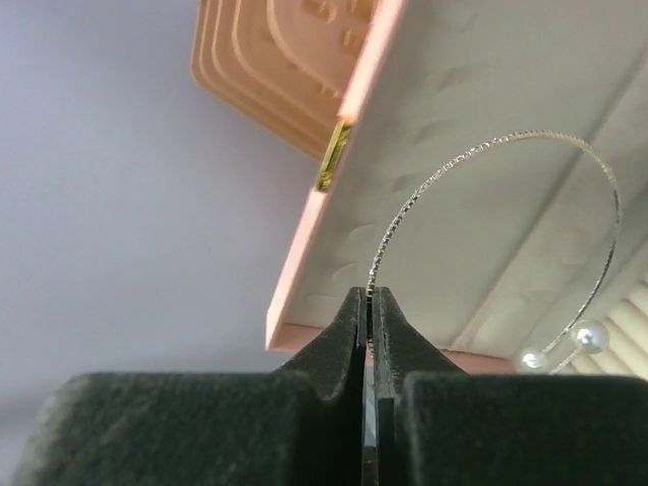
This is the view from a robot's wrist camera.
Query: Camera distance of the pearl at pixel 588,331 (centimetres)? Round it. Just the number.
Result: 25
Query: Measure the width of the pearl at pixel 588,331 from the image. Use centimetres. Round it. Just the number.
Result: 2
